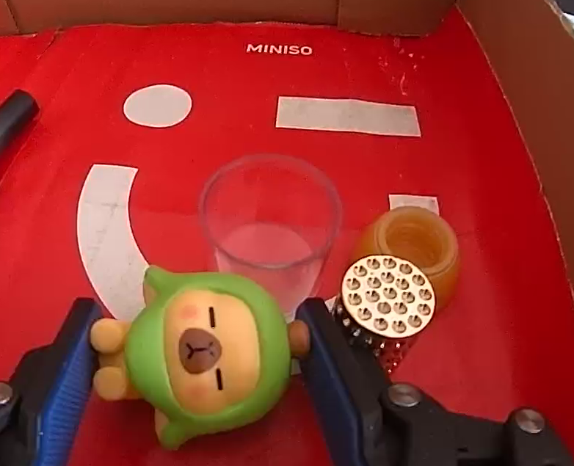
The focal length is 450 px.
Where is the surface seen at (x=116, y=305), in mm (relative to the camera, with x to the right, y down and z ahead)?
(-54, 24, 137)

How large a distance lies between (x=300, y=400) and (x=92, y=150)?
13.3cm

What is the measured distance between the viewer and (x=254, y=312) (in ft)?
0.332

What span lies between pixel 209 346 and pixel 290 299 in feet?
0.133

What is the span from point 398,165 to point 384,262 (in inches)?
2.96

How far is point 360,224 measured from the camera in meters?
0.164

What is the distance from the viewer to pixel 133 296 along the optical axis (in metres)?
0.140

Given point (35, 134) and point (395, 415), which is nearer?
point (395, 415)

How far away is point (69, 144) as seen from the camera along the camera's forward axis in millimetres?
179

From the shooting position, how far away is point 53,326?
5.14 inches

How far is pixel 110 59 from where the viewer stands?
0.220 m

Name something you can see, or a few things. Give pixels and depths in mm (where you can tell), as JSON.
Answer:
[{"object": "gold studded cylinder", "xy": [387, 299], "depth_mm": 113}, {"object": "clear glass", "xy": [270, 233]}, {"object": "amber jar", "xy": [413, 244], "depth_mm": 136}]

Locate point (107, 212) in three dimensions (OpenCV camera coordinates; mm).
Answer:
(-66, -7, 158)

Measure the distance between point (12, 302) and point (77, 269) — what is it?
2.7 cm

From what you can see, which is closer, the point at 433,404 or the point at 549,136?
the point at 433,404

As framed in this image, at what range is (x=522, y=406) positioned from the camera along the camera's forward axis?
0.373ft

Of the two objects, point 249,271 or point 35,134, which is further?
point 35,134

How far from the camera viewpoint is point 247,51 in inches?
8.87
